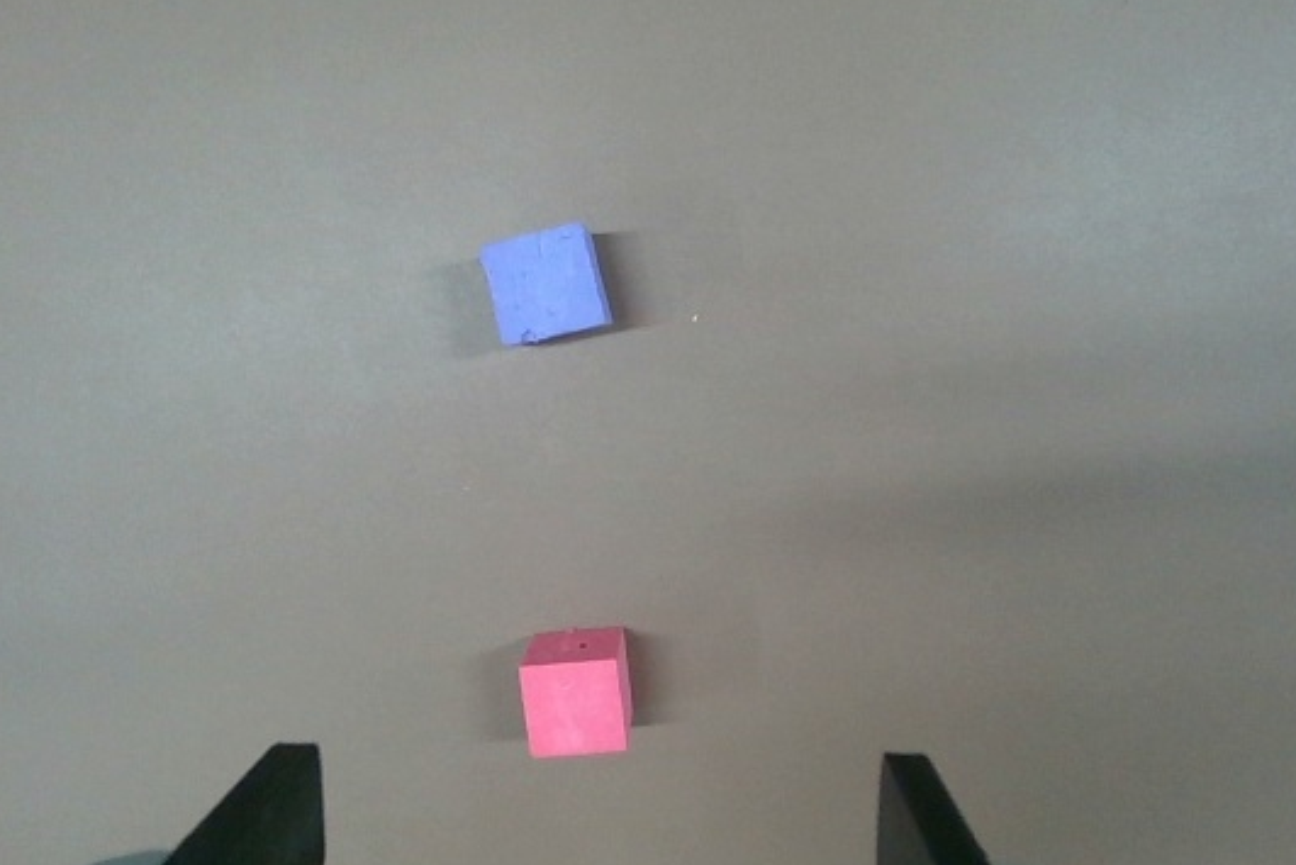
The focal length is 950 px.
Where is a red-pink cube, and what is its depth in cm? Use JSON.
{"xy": [576, 698], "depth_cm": 57.5}
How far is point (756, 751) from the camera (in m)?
0.63
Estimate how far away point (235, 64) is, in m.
0.58
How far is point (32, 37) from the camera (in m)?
0.58
